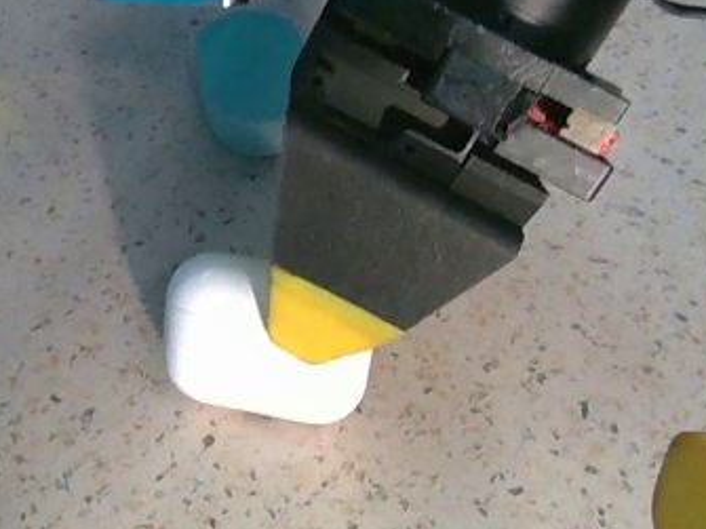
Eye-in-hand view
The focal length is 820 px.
Question: Find the distance between the surface at 403,350 and the camera. Report lengths in mm. Roughly is fine.
Answer: 263 mm

Question: how far away is the surface at 654,55 from the surface at 435,422
Report lengths in mm. Roughly is fine.
Answer: 188 mm

Question: From this vantage point, how far off is the surface at 521,359 in mm? Roughly is fine.
Answer: 266 mm

